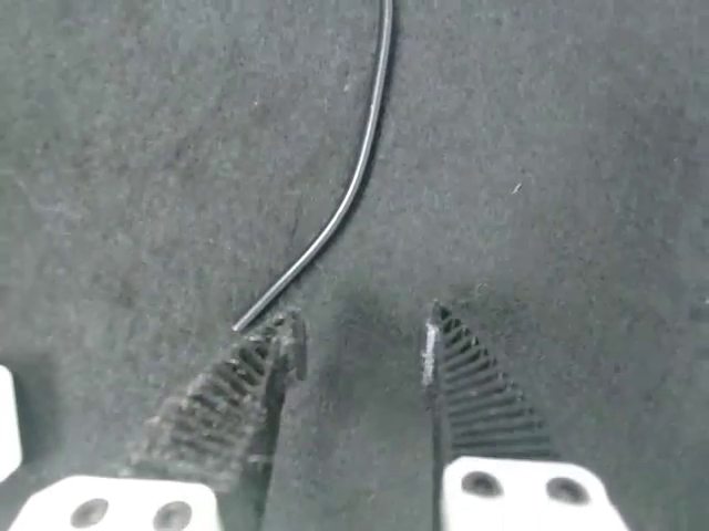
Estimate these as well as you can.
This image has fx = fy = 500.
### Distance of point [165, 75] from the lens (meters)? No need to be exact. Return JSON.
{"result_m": 0.14}

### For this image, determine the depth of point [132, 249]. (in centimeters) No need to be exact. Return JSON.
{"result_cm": 14}

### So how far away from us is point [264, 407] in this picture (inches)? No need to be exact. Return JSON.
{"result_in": 4}

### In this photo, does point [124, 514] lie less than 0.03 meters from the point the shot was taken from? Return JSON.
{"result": false}

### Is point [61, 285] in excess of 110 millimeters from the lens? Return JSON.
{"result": true}

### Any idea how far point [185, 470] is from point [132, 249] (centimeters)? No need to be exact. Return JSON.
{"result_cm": 8}

